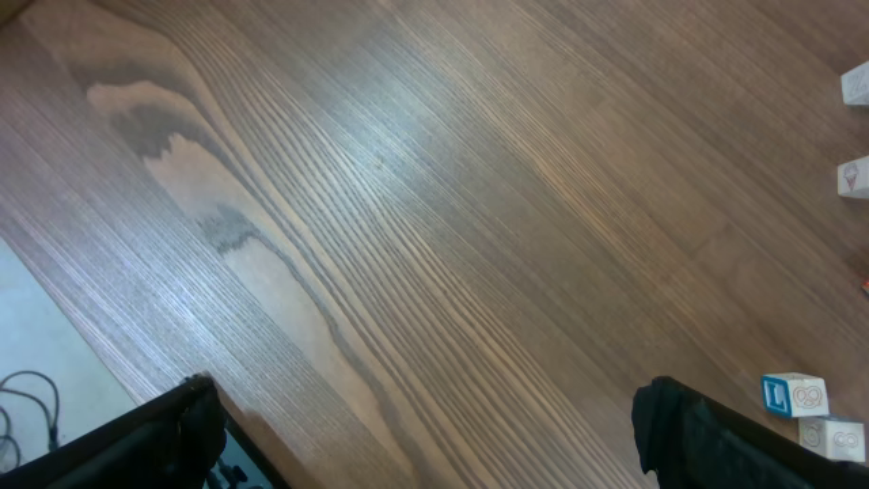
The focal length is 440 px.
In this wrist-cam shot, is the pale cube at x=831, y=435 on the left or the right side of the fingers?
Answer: right
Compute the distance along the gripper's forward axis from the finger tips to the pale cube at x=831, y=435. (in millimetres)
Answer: 181 mm
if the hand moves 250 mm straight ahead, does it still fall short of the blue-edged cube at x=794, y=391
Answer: nope
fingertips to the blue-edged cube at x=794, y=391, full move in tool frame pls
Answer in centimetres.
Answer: right: 29.5 cm; down: 19.3 cm; forward: 19.9 cm
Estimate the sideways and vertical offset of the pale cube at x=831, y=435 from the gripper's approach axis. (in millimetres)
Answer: right: 322 mm; down: 222 mm
